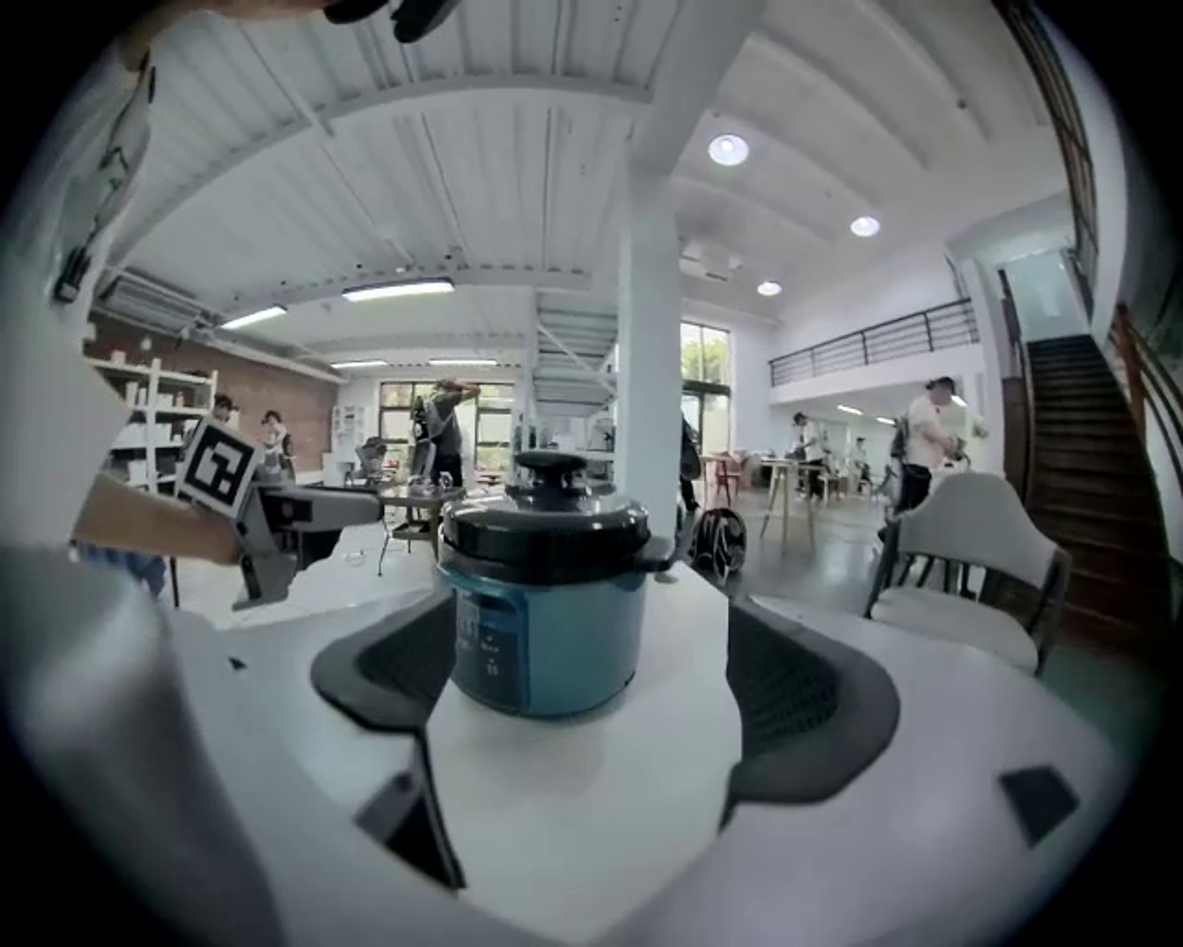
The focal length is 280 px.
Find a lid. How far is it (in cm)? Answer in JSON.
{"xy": [551, 531], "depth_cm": 22.3}
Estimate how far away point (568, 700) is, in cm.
22.2
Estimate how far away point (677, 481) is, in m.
1.195
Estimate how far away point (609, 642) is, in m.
0.242
